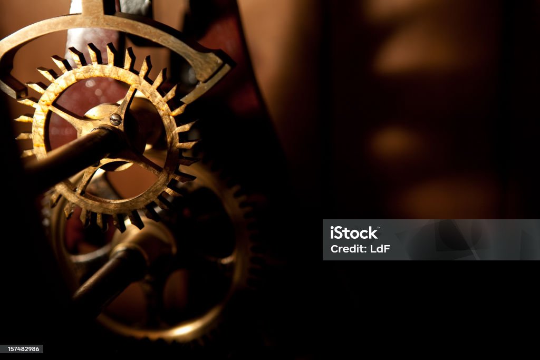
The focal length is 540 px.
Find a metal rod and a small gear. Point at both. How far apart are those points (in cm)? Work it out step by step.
Metal rod: at (71, 158), depth ≈ 10.0 cm
Small gear: at (114, 123), depth ≈ 11.4 cm
Gap across the image ≈ 0.9 cm
Depth gap = 11.4 − 10.0 = 1.4 cm
Total distance = √(gap across the image² + depth gap²) = √(0.9² + 1.4²) = 1.7 cm
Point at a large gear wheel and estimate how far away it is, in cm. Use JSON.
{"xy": [196, 262], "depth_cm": 14.3}
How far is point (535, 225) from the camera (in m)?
0.135
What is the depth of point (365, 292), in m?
0.149
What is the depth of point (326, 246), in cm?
14.5
